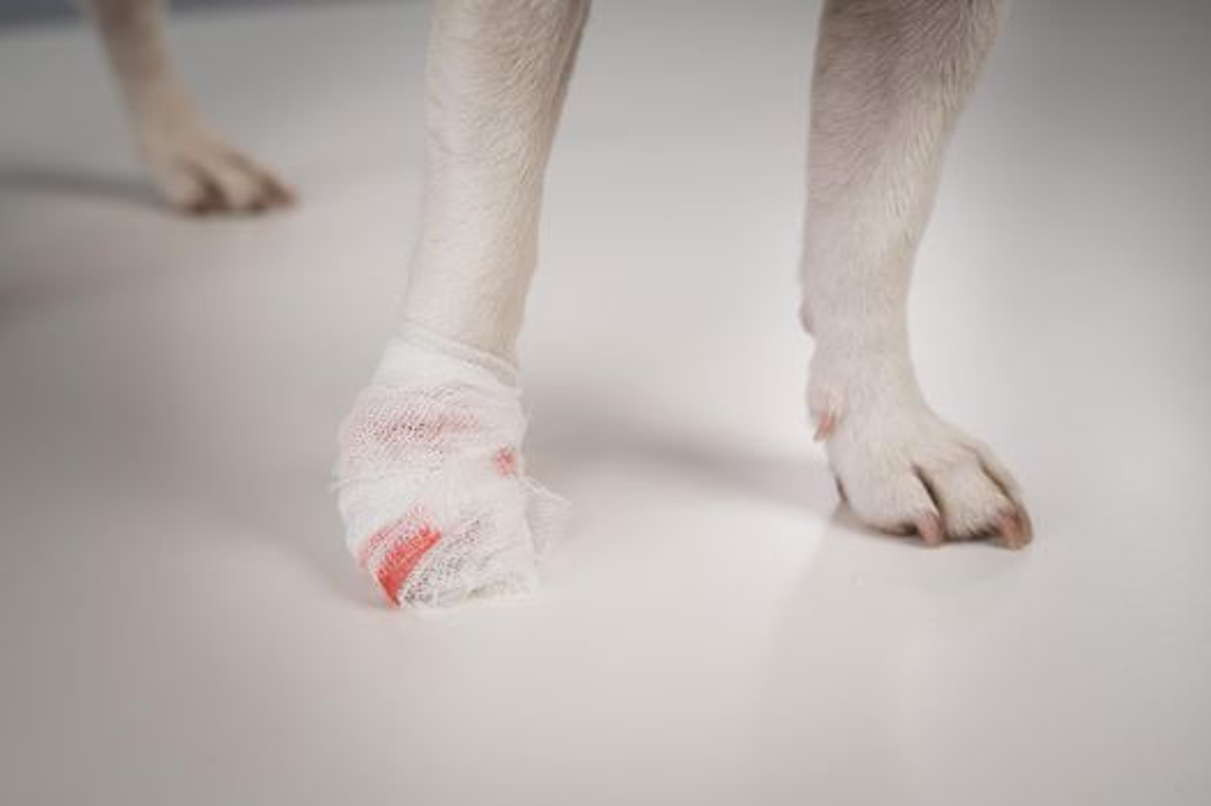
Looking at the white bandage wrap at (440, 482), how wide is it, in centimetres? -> 5.4 cm wide.
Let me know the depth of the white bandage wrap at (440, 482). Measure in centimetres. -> About 74.9 cm.
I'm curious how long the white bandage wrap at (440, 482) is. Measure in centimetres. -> Roughly 7.8 cm.
